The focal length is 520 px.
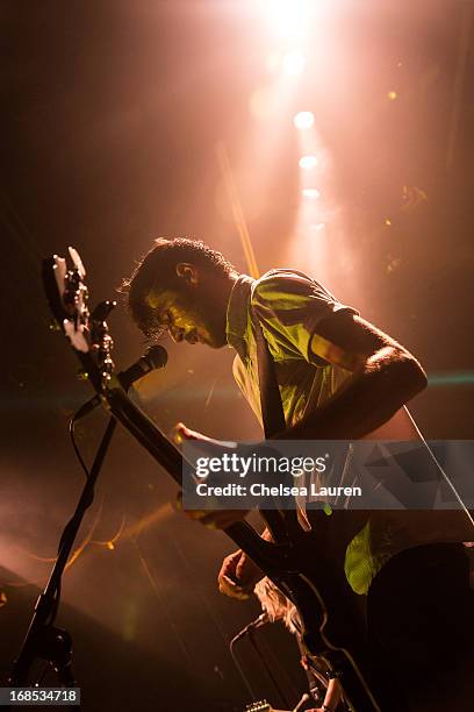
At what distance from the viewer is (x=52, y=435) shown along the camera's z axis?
4.55 m

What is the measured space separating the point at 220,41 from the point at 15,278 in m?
2.32

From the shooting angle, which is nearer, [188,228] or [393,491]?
[393,491]

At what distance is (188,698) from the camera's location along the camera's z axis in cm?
450

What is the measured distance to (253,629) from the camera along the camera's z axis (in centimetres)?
337

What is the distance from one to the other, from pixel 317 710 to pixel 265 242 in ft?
10.4

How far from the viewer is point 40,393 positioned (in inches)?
177

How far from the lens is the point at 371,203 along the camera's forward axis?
4.00 metres

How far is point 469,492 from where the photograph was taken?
1.39m

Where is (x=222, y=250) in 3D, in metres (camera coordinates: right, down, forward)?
(-0.12, -0.87, 4.27)

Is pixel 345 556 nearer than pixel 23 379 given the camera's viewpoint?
Yes

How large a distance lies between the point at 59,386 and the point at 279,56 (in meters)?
3.09

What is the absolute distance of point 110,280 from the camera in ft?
14.4

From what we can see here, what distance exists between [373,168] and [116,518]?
12.0 ft

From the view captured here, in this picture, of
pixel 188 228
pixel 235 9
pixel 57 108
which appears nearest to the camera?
pixel 235 9

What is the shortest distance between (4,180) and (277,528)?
360cm

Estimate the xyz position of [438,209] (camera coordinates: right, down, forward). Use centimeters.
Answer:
(149, -108, 382)

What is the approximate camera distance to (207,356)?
14.6 feet

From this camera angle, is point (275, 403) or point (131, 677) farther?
point (131, 677)

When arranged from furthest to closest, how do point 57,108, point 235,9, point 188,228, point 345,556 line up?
point 188,228, point 57,108, point 235,9, point 345,556

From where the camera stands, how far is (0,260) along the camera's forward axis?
160 inches

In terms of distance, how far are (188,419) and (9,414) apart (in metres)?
1.53

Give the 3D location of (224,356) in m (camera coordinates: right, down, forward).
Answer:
(-0.10, 0.00, 4.37)
